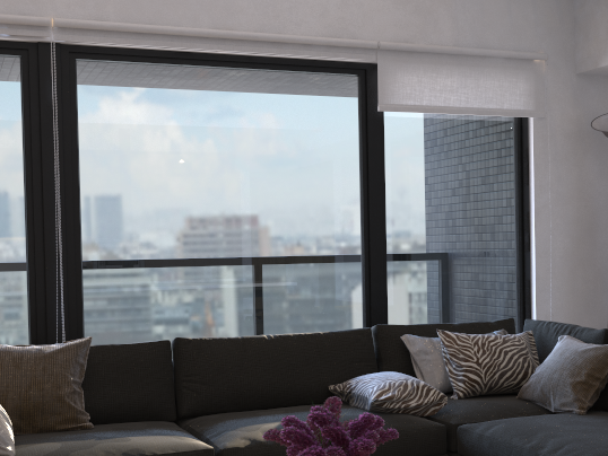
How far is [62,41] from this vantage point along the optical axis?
4.78 meters

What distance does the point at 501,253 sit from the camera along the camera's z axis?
221 inches

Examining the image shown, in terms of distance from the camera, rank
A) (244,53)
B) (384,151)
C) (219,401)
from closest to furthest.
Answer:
1. (219,401)
2. (244,53)
3. (384,151)

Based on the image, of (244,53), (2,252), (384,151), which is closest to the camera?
(2,252)

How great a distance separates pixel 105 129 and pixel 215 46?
665 mm

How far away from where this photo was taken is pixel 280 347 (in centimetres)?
458

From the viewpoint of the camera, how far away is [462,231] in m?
5.54

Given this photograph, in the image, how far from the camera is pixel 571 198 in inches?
224

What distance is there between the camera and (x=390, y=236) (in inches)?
212

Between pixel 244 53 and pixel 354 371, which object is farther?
pixel 244 53

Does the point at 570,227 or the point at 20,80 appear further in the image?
the point at 570,227

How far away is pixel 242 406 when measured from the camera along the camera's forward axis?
4442 mm

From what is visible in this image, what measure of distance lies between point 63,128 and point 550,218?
2677mm

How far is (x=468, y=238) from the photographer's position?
5.55 meters

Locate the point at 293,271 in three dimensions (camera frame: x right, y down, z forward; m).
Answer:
(-0.05, 0.23, 5.21)

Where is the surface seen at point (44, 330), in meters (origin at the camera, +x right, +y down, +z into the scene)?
(-1.20, 0.48, 4.77)

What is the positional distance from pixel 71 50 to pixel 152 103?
44cm

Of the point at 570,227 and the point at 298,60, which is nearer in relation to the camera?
the point at 298,60

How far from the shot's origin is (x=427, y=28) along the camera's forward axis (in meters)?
5.40

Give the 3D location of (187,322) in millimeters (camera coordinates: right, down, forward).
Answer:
(-575, 469, 5019)

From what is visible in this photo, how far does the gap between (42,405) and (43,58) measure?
168 cm

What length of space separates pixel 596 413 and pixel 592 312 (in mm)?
1776

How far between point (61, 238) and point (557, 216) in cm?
272
